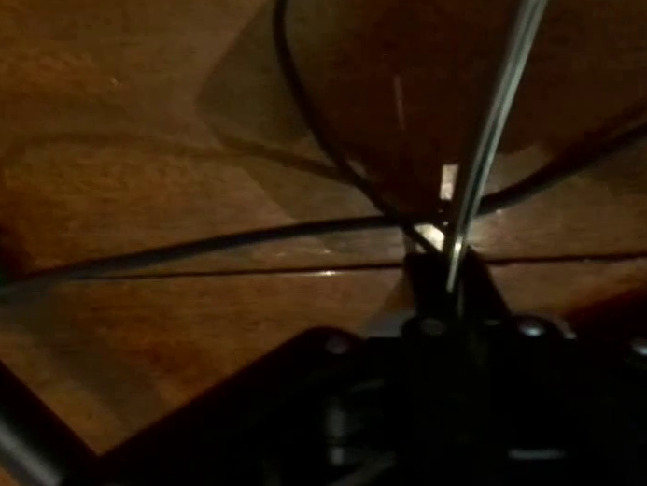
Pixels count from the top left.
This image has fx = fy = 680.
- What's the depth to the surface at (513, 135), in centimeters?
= 19.0
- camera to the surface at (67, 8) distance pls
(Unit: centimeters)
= 17.9
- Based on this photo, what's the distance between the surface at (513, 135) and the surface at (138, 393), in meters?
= 0.146
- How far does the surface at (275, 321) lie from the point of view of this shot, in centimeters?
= 21.7
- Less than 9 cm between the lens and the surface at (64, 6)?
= No.
